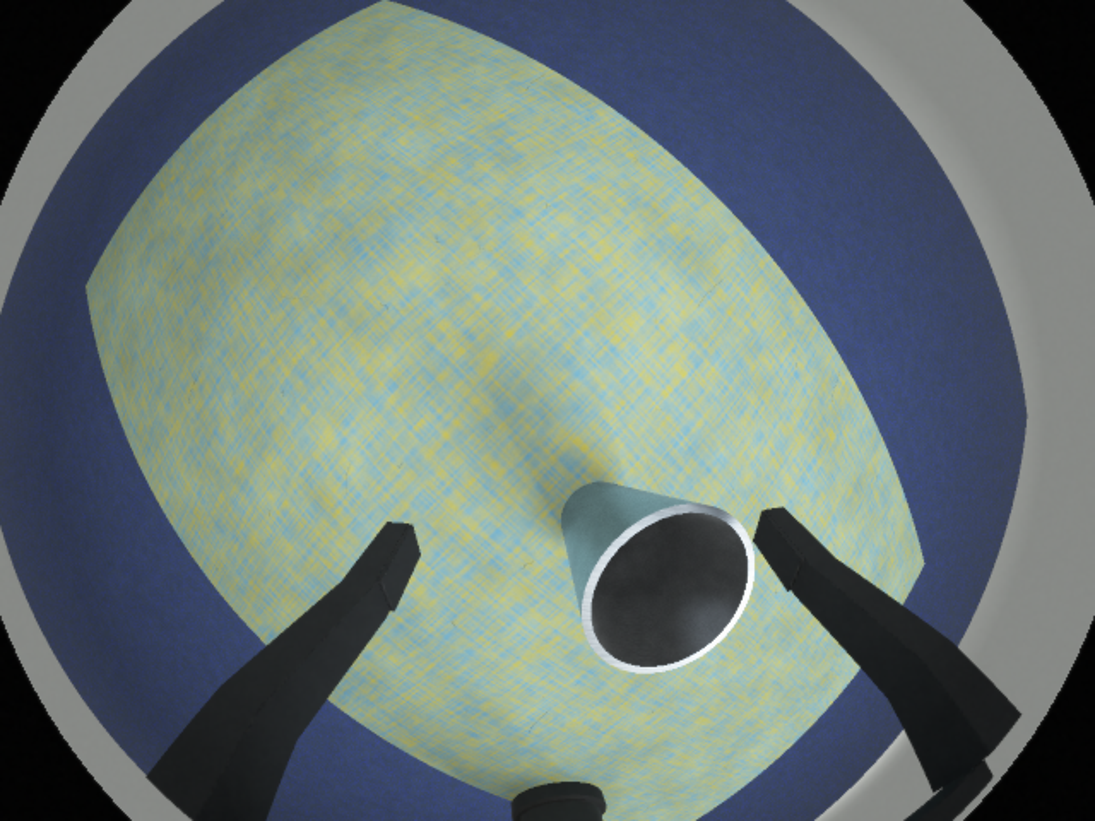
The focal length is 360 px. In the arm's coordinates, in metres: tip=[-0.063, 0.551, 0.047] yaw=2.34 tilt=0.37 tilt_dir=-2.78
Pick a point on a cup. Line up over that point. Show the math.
Cup: pixel (654, 575)
Going straight down, the gripper lands at: (547, 480)
Error right in the image ~ 0.046 m
Error up in the image ~ -0.045 m
Image right, in the arm's axes = (cos(yaw), sin(yaw)) = (cos(2.34), sin(2.34)) = (-0.696, 0.718)
Image up, in the arm's axes = (-sin(yaw), cos(yaw)) = (-0.718, -0.696)
Move = error right * image right + error up * image up = 0.046 * (-0.696, 0.718) + (-0.045) * (-0.718, -0.696) = (0.000, 0.064) m
New position = tip + move = (-0.063, 0.551) + (0.000, 0.064) = (-0.063, 0.615) m
Distance to move = sqrt(0.000**2 + 0.064**2) = 0.064 m
Already lined up (within 0.02 m)? 0.064 >= 0.02, so no
